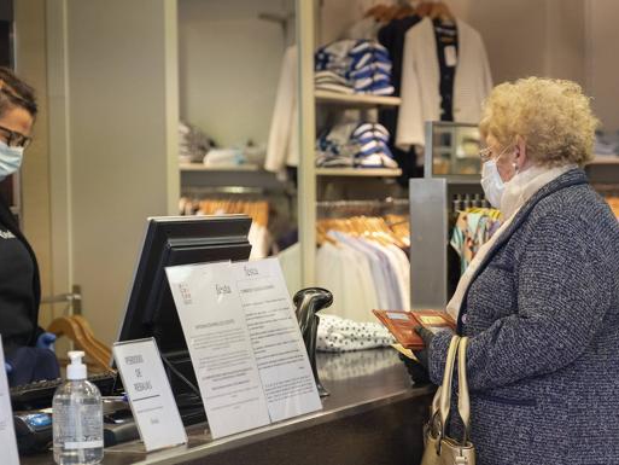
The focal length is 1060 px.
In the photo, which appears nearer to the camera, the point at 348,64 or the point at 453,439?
the point at 453,439

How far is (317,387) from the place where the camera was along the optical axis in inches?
111

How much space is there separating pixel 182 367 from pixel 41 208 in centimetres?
220

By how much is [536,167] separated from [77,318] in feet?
7.32

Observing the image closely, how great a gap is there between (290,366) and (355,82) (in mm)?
3462

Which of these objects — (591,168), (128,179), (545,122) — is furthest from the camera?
(591,168)

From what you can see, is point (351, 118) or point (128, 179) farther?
point (351, 118)

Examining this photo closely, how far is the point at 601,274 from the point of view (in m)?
2.52

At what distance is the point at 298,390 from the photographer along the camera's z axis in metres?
2.54

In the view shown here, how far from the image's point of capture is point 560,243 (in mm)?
2533

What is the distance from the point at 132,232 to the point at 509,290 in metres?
2.25

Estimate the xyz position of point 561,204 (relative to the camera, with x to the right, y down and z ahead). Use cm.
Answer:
(62, -7, 260)

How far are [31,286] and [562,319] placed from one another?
182 cm

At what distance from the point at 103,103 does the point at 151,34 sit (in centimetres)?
38

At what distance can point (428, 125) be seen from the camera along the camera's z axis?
372 cm

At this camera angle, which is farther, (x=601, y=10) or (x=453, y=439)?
(x=601, y=10)

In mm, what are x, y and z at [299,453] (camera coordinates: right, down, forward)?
(-23, 533, 2549)

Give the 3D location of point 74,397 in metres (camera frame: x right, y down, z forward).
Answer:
(-0.44, 0.31, 1.99)

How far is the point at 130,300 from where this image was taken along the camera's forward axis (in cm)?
247

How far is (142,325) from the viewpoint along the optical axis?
2519 mm

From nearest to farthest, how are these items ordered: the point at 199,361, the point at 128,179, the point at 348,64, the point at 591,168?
the point at 199,361
the point at 128,179
the point at 348,64
the point at 591,168

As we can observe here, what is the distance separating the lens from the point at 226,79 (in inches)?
195

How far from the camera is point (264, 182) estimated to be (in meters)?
5.16
